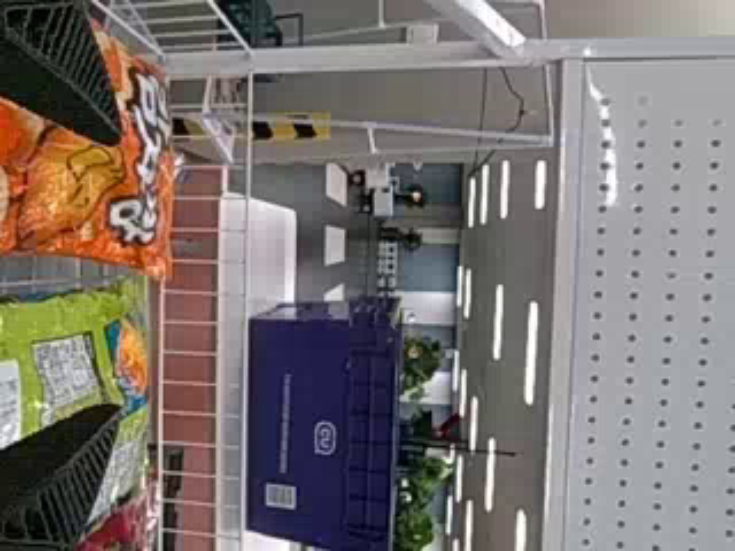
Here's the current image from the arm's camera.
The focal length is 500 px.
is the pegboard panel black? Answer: no, it's a light grey or white
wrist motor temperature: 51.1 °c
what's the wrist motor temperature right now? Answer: 51.1 °c
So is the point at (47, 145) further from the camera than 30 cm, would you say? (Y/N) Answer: N
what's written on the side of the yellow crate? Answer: the crate is actually dark blue or purple, and it has a small white logo that looks like "cu".
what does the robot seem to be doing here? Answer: it looks like it's handling snack bags at a wire store rack, maybe picking or stocking them.
